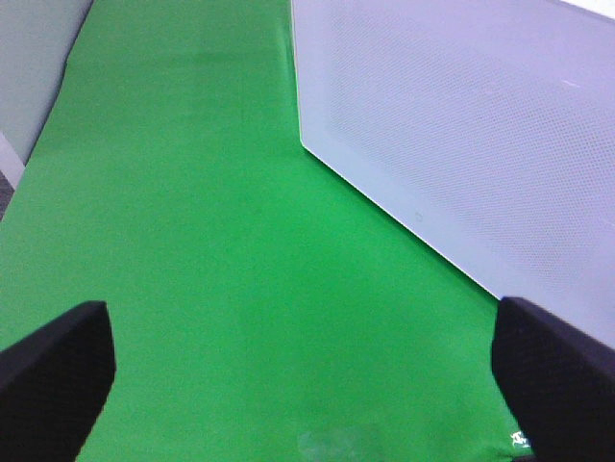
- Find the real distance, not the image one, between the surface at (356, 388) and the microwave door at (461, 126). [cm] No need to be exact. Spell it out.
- Twenty-one centimetres
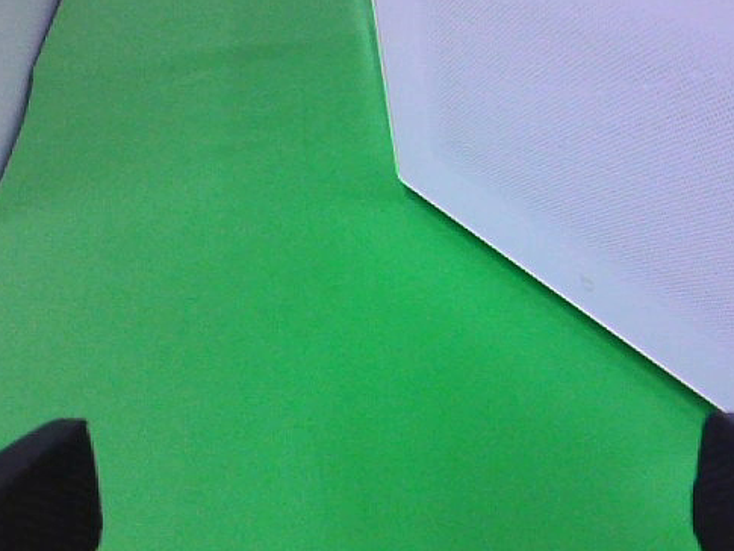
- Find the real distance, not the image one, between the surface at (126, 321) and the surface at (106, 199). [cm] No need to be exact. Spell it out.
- Fourteen centimetres
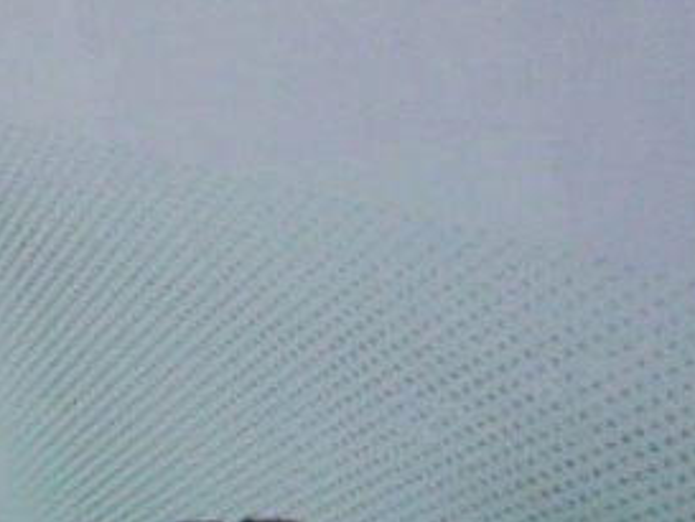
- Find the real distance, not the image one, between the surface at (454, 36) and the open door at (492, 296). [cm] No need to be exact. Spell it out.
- Three centimetres
